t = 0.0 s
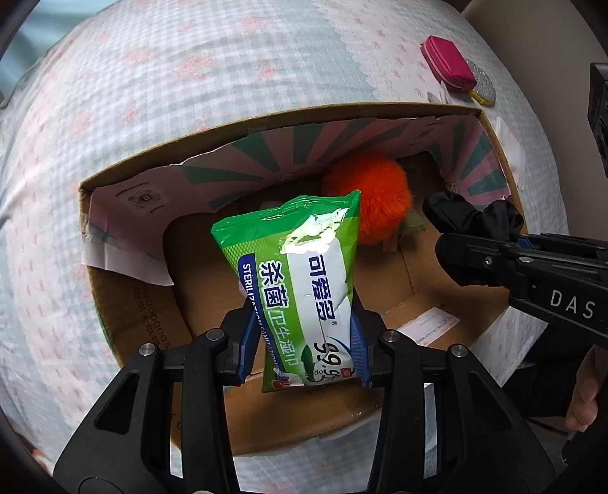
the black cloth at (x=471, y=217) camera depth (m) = 0.120
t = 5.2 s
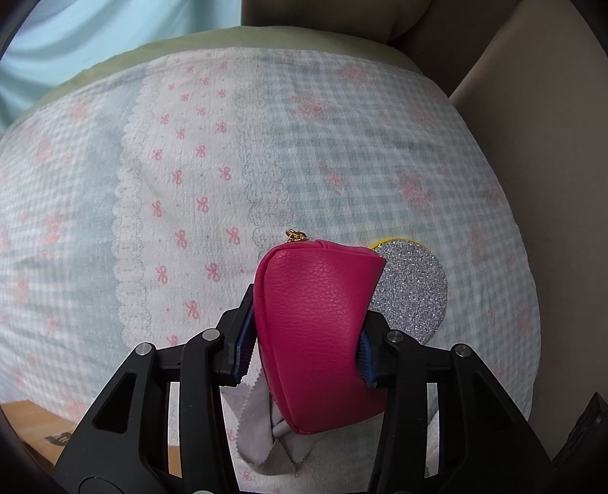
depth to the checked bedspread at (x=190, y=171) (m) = 0.207
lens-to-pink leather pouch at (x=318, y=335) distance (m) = 0.084
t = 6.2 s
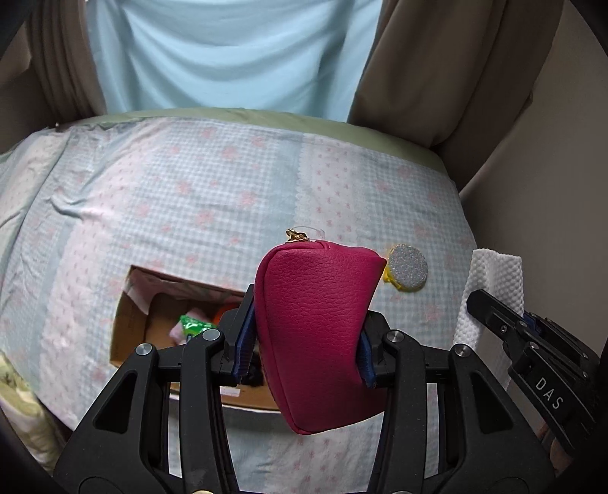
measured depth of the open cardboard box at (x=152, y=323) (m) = 0.354
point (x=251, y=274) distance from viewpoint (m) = 0.450
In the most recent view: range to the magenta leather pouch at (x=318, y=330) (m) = 0.085
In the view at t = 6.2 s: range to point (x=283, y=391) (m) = 0.086
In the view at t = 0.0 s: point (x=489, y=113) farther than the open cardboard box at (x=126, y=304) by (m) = 0.180
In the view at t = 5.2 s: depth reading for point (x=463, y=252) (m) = 0.237
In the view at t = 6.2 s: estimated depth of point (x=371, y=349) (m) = 0.074
